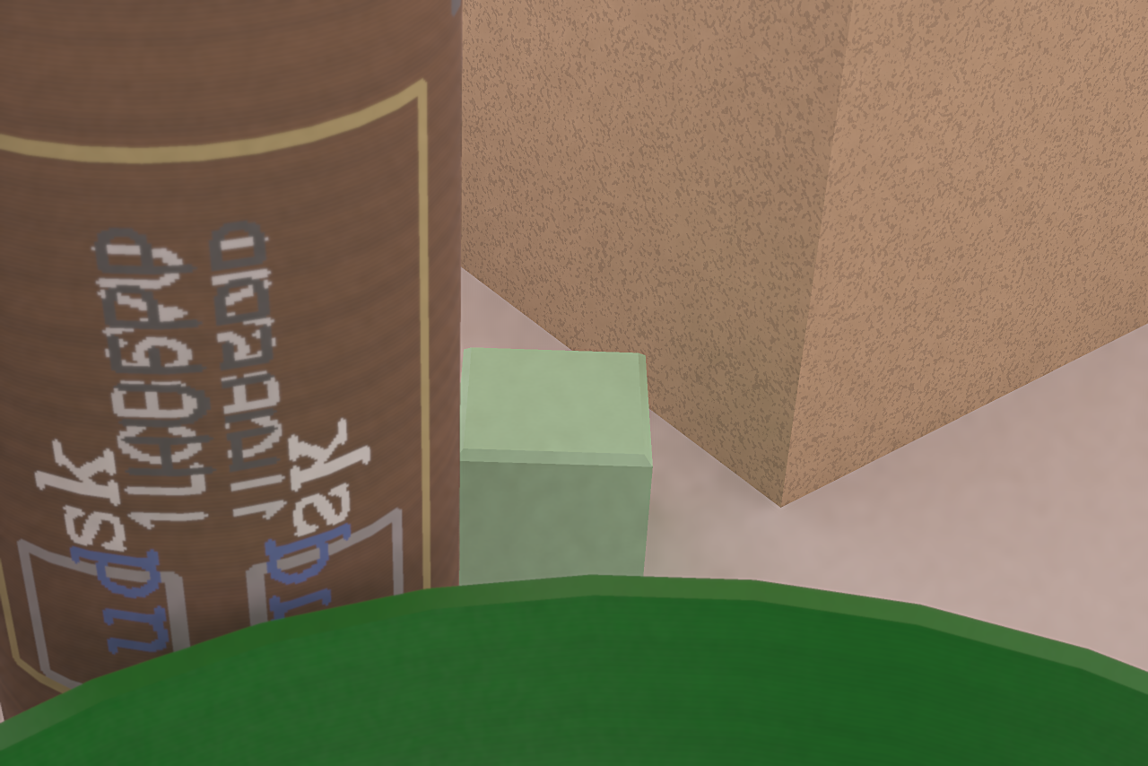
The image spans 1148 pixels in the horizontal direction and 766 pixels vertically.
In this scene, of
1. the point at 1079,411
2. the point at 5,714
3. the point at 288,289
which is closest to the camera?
the point at 288,289

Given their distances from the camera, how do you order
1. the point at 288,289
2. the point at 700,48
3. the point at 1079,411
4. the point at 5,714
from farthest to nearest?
1. the point at 1079,411
2. the point at 700,48
3. the point at 5,714
4. the point at 288,289

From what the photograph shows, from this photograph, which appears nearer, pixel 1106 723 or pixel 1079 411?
pixel 1106 723

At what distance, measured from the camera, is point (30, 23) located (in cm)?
13.1

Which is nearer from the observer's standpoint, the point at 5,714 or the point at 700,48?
the point at 5,714

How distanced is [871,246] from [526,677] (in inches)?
4.55

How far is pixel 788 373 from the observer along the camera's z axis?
26.8 centimetres

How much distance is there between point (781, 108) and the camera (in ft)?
0.82

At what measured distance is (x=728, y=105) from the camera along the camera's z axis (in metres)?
0.26

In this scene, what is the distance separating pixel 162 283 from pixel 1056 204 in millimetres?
186

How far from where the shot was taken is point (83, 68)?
0.437 feet

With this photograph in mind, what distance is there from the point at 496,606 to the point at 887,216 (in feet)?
0.39

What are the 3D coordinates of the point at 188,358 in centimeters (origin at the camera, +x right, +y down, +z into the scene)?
(-3.3, -0.2, 14.9)

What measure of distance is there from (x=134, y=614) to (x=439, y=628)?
2.9 cm

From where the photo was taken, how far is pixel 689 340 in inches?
11.24

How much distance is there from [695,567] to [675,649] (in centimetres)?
9.9

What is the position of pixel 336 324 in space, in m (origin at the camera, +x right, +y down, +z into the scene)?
(-0.021, -0.005, 0.154)

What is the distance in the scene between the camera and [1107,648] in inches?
10.11

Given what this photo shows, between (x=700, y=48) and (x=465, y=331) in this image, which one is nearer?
(x=700, y=48)

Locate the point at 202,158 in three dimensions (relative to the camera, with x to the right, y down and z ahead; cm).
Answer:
(-3.0, -1.8, 13.9)

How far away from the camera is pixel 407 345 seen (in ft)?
0.53

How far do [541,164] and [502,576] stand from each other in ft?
0.27

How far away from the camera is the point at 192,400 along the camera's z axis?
0.15m
